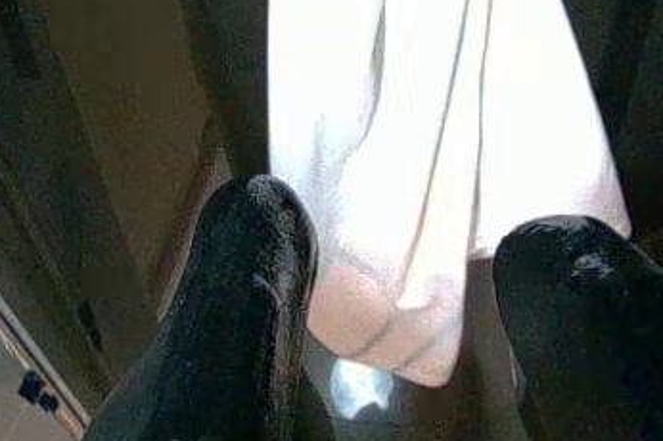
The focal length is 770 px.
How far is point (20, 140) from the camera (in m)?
0.518
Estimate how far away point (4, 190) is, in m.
0.569
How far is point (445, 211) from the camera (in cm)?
39.4
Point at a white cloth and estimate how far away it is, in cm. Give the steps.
Position in the image: (435, 117)
Edge pixels: (268, 86), (566, 15)
Size in pixels = sqrt((566 - 268)**2 + (86 - 15)**2) = 306 px
Physical size ~ 13.9 cm
Depth = focal length * physical size / size in pixels = 770 * 13.9 / 306 = 35.0 cm
